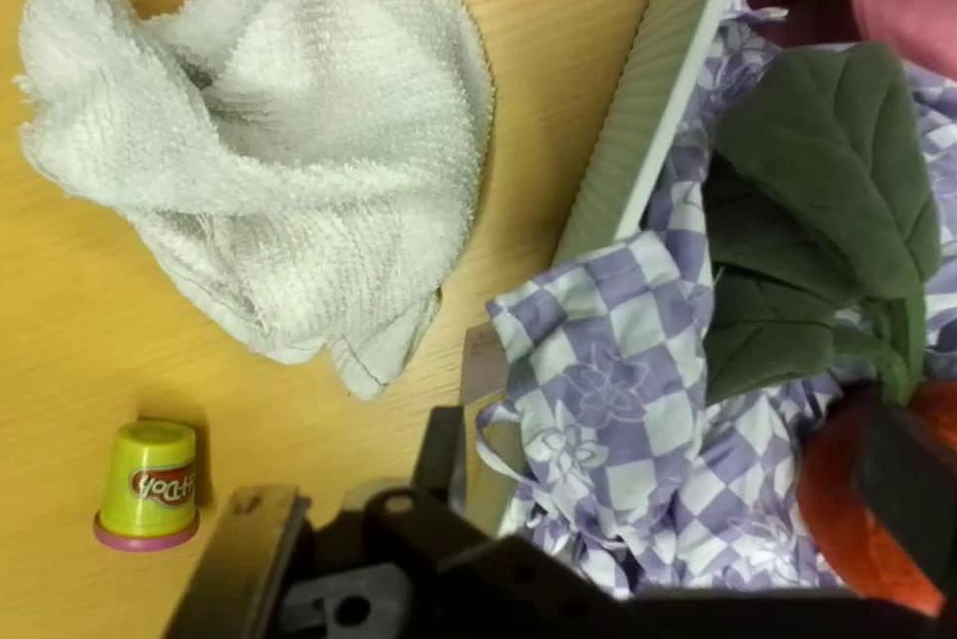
est. length of the yellow container at (146, 519): 66 millimetres.
distance camera to the yellow container at (146, 519): 362 millimetres.
point-to-point distance the yellow container at (146, 519)–the white towel at (268, 123): 211 millimetres.
camera depth of the white towel at (268, 123): 281 millimetres.
